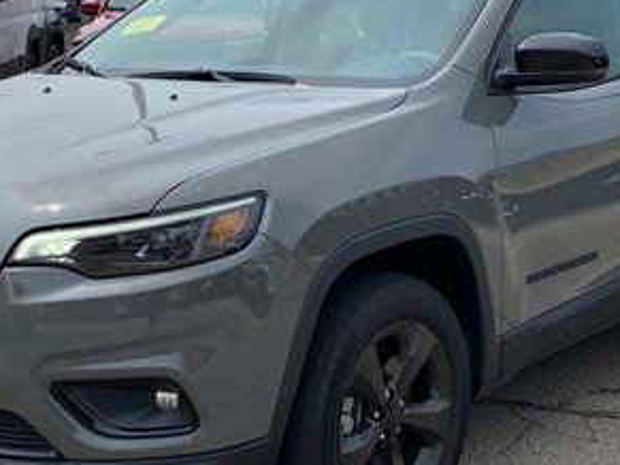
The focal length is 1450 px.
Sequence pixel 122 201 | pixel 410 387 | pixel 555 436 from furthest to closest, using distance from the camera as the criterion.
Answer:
pixel 555 436
pixel 410 387
pixel 122 201

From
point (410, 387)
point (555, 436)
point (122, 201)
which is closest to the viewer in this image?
point (122, 201)

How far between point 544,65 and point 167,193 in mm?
1394

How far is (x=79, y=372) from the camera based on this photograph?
3460mm

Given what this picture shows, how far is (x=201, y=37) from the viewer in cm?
503

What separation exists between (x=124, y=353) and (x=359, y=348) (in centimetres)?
68

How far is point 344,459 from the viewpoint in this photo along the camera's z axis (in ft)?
12.6

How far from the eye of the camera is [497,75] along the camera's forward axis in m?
4.41

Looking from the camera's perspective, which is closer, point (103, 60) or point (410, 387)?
point (410, 387)

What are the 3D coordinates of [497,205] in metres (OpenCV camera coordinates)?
(0.56, -0.08, 4.30)

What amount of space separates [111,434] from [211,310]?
15.6 inches

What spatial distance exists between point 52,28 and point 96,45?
33.1 ft

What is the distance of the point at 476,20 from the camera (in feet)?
14.8

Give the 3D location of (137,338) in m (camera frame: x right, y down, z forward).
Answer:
(-0.41, 0.25, 3.44)

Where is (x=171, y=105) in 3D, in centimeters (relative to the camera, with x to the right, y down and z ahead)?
(-41, -37, 426)

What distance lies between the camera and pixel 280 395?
3638 millimetres

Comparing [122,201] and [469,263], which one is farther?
[469,263]

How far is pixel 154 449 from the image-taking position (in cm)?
352

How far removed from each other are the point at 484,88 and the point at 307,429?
49.9 inches

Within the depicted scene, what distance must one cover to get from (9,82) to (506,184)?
5.94 ft

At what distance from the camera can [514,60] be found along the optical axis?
446 cm

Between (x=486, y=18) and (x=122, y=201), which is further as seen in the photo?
(x=486, y=18)

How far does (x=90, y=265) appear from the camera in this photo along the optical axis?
347 cm
